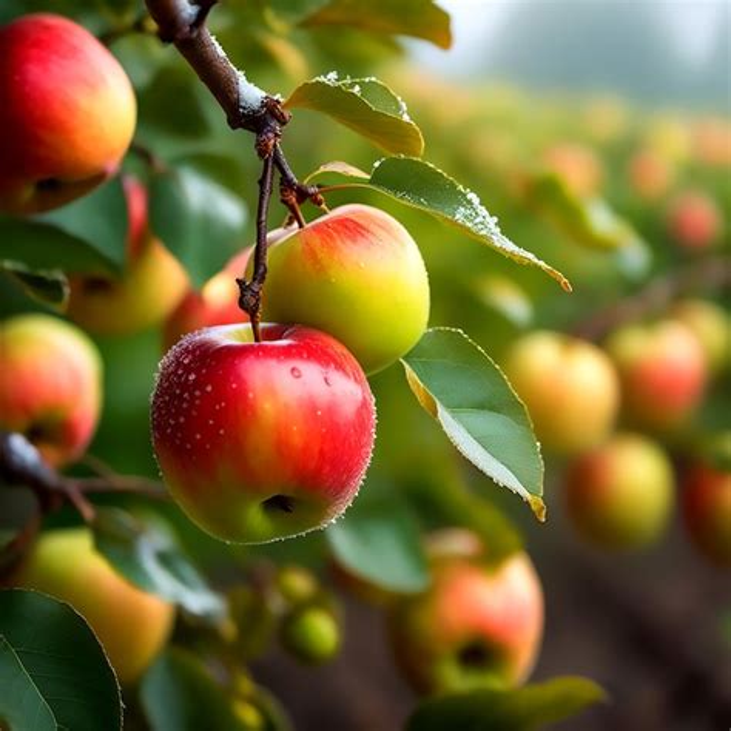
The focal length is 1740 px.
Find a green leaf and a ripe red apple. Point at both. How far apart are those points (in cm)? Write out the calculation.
Green leaf: at (438, 201), depth ~ 57.6 cm
Ripe red apple: at (262, 429), depth ~ 55.0 cm
Offset across the image ~ 9.4 cm
Depth offset = 57.6 - 55.0 = 2.6 cm
Total distance = sqrt(offset across the image**2 + depth offset**2) = sqrt(9.4**2 + 2.6**2) = 9.8 cm
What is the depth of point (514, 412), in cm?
59.6
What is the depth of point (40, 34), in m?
0.666
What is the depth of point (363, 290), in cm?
58.1
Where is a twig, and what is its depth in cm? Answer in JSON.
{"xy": [259, 252], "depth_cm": 54.9}
